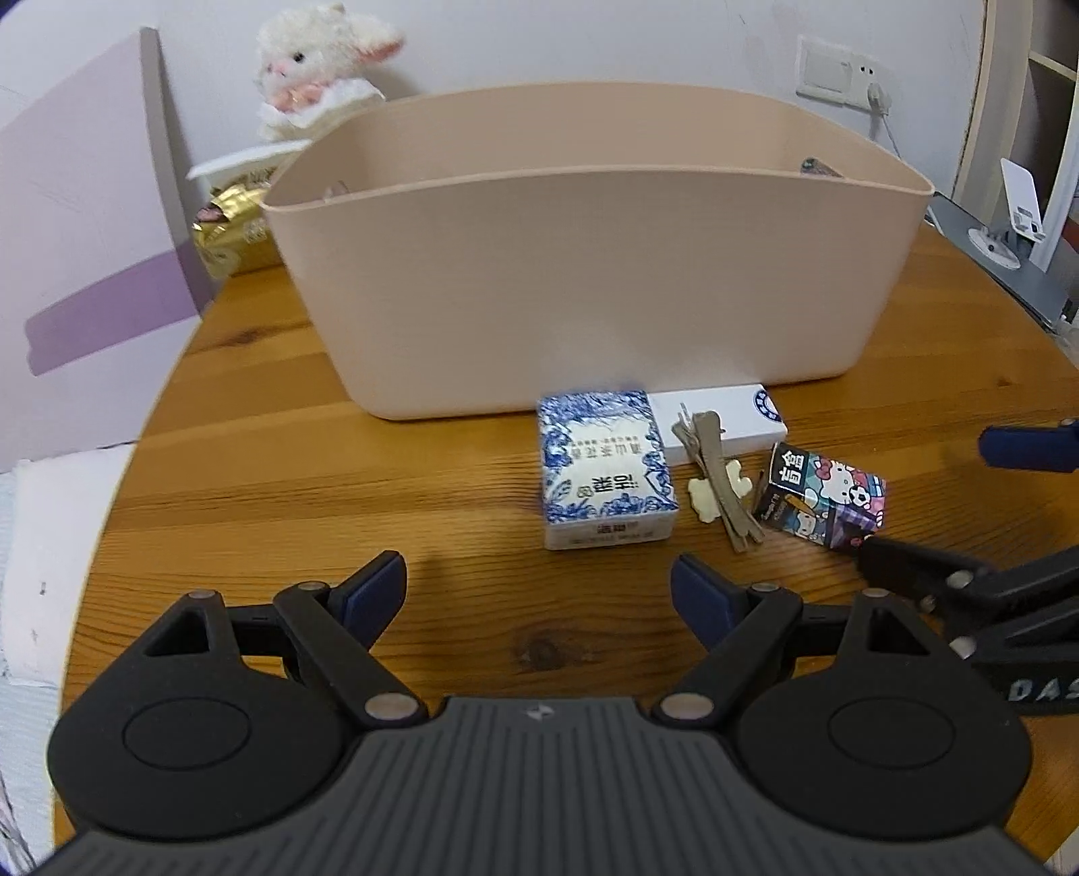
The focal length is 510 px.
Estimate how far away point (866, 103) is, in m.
0.490
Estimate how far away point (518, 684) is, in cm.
15.6
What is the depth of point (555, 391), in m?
0.219
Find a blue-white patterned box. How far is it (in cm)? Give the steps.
Position in the image: (608, 490)
Edges: (543, 473), (665, 463)
Span in pixels = √((665 − 543)² + (473 − 463)²) = 122 px
Real span ≈ 4.6 cm
Distance = focal length × real span ÷ span in pixels = 510 × 4.6 ÷ 122 = 19.2 cm
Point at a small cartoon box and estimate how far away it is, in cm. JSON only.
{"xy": [829, 503], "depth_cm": 16.6}
